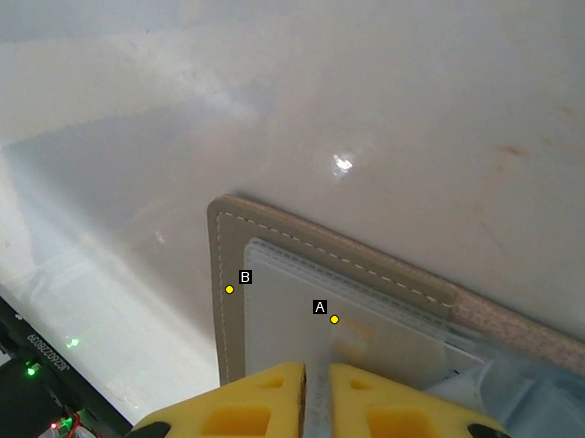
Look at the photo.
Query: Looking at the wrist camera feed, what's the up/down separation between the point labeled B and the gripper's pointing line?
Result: 0.9cm up.
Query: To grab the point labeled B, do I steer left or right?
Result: Left.
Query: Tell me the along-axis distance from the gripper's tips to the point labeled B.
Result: 2.5cm.
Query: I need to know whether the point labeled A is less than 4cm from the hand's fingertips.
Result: Yes.
